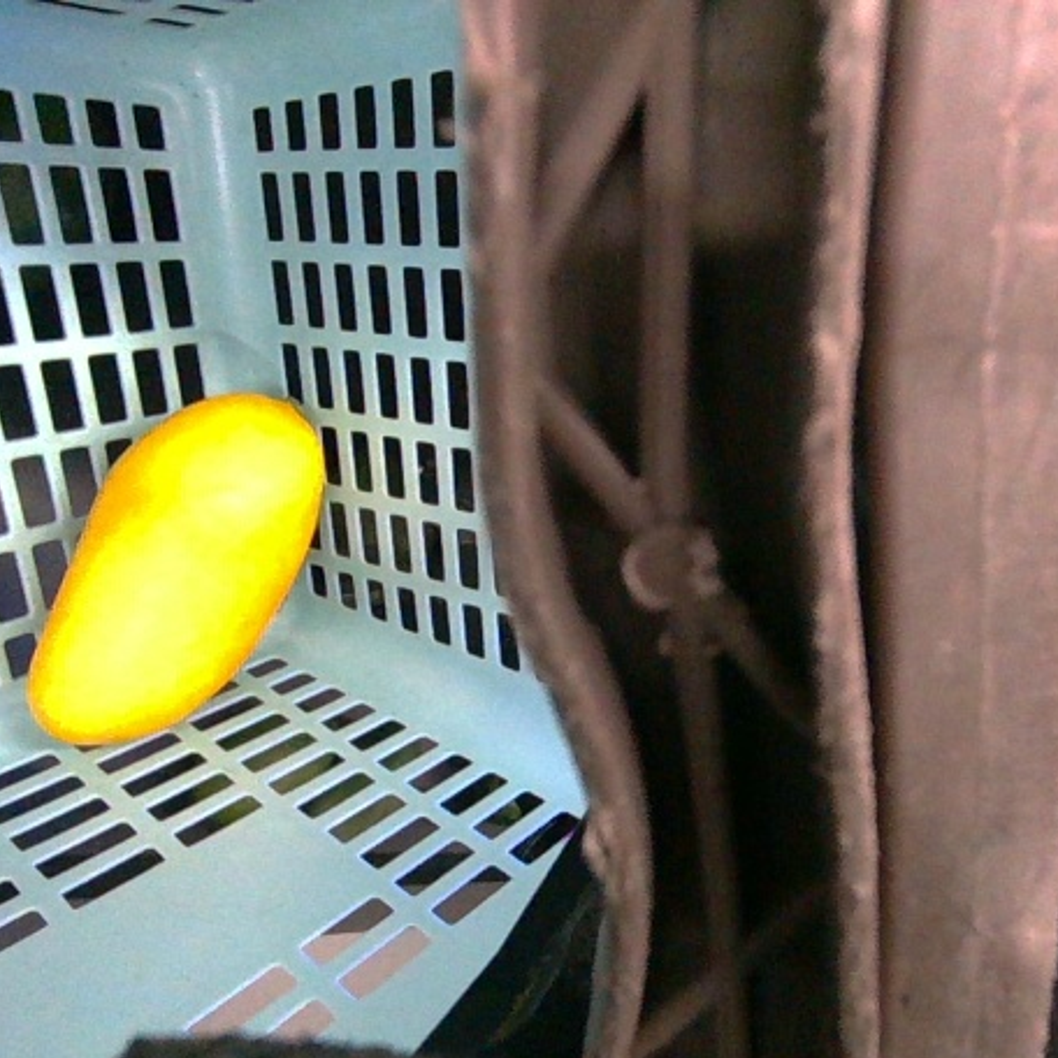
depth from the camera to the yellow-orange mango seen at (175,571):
26.6 centimetres
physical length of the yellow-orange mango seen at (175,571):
11.3 centimetres
